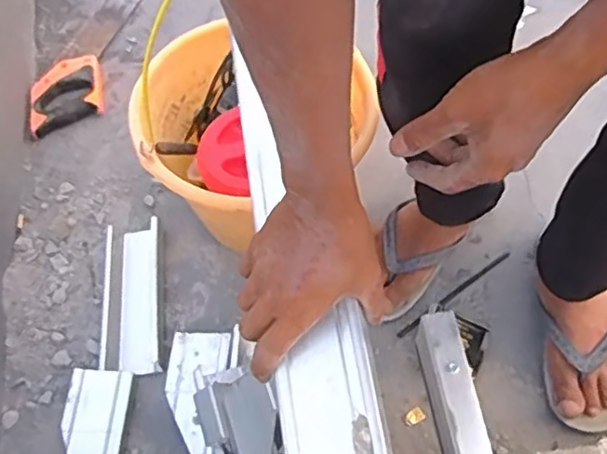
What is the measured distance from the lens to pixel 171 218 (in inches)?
37.80

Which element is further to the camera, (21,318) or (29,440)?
(21,318)

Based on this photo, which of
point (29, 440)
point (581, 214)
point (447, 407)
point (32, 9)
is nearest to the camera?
point (447, 407)

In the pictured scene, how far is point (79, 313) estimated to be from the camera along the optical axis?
0.884 meters

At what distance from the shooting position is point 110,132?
41.60 inches

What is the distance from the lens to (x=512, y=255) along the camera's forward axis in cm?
88.3

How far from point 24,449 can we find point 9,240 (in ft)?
1.014

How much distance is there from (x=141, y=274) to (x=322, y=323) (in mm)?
447

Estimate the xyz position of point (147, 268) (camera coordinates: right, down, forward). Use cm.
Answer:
(-21.8, 5.8, 89.3)

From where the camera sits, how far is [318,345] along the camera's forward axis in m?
0.511

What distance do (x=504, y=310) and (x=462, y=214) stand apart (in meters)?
0.141

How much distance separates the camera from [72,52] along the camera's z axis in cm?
113.3

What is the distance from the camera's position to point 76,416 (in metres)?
0.771

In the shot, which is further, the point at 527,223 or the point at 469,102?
the point at 527,223

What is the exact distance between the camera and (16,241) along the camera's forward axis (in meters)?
0.934

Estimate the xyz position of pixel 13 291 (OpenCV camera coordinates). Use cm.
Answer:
(-40.3, 9.0, 88.8)

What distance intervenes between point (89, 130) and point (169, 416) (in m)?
0.509

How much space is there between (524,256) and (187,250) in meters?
0.476

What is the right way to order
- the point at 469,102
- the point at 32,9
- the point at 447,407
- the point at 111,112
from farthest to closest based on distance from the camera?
1. the point at 32,9
2. the point at 111,112
3. the point at 447,407
4. the point at 469,102

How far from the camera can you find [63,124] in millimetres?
1062

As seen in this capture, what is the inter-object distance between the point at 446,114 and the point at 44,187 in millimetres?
758

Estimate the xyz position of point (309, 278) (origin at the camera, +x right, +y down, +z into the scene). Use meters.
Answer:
(0.005, 0.039, 0.486)

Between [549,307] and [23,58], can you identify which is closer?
[549,307]
